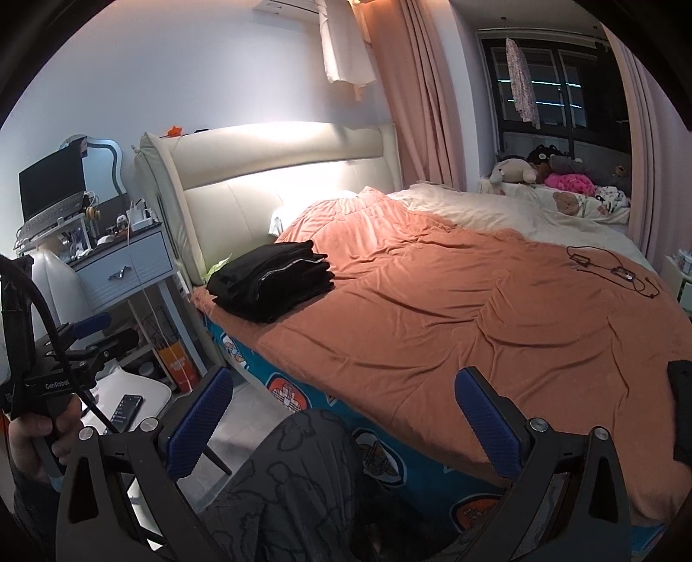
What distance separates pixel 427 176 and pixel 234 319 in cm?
158.5

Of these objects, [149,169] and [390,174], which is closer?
[149,169]

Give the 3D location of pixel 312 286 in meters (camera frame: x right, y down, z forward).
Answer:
(-0.079, -0.022, 0.725)

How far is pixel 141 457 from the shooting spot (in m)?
0.054

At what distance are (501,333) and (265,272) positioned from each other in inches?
21.09

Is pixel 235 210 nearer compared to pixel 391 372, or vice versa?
pixel 391 372

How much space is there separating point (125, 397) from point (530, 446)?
2.313 ft

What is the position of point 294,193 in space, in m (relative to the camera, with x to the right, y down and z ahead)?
(-0.253, -0.527, 1.359)

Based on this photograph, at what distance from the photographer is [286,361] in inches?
20.41

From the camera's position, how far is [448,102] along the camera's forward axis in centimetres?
141.8

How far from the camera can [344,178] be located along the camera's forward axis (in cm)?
160.6

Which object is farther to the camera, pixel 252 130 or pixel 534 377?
pixel 252 130

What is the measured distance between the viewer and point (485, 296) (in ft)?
1.803

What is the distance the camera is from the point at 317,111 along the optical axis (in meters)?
1.443

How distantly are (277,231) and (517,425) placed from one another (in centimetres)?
122.7

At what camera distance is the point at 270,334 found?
59.2cm

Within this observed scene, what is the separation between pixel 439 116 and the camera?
1470mm

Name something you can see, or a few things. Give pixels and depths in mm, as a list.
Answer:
- phone [126, 407]: 427 mm
